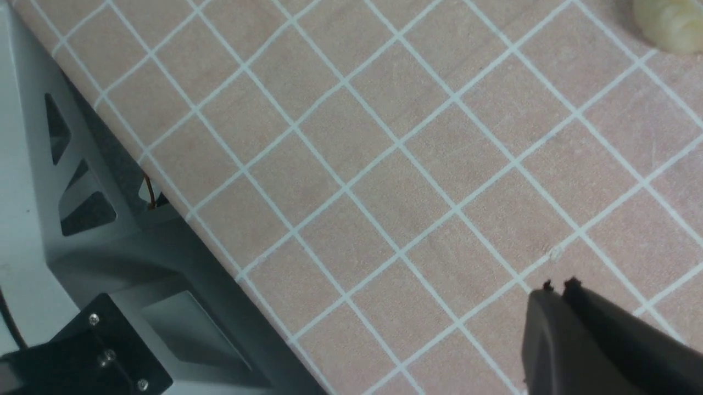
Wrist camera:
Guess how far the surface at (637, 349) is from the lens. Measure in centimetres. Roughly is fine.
8 centimetres

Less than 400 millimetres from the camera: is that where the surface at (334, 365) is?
Yes

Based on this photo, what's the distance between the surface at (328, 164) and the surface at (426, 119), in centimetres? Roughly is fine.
6 centimetres

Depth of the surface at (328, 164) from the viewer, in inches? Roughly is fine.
12 inches

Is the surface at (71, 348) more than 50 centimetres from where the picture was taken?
No

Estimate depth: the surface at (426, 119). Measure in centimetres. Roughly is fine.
28 centimetres

